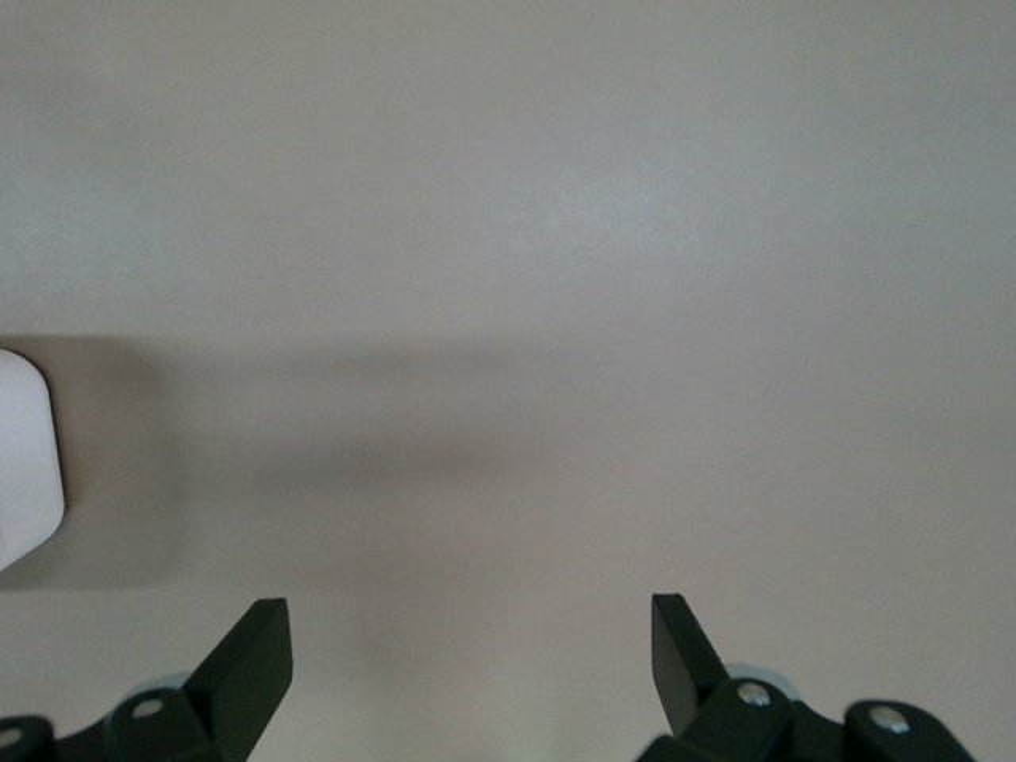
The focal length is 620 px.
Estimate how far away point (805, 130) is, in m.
0.53
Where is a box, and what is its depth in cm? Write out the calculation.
Location: (26, 461)
Edges: (32, 364), (32, 550)
Apparent size = 550 - 364 = 186 px
Physical size: about 16.7 cm
Depth = focal length * physical size / apparent size = 620 * 16.7 / 186 = 55.7 cm
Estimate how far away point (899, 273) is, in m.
0.55
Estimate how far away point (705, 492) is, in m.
0.59
